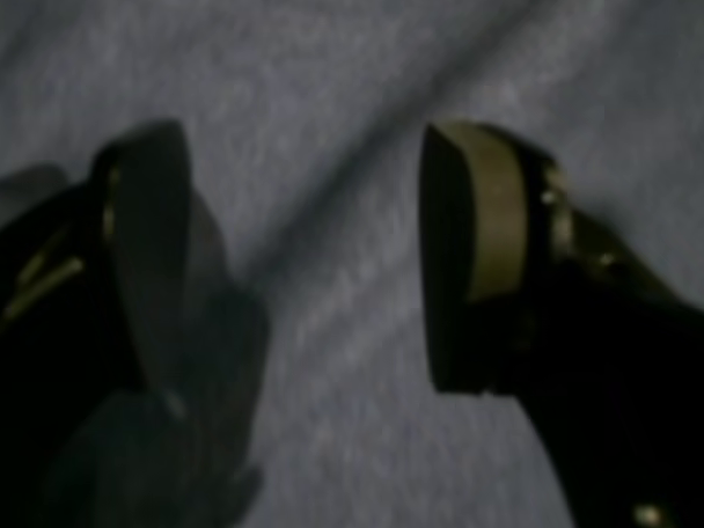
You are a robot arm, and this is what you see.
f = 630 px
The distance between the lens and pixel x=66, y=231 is 8.1 cm.
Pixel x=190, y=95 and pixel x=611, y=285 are 13.2 cm apart.
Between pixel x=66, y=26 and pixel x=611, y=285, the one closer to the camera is pixel x=611, y=285.
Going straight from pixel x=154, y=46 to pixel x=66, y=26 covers 2.3 cm.
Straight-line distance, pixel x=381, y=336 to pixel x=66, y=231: 11.9 cm.
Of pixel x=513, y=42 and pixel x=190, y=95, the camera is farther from pixel x=513, y=42.
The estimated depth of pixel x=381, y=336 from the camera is 18.7 cm.
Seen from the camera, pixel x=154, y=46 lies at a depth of 16.8 cm.
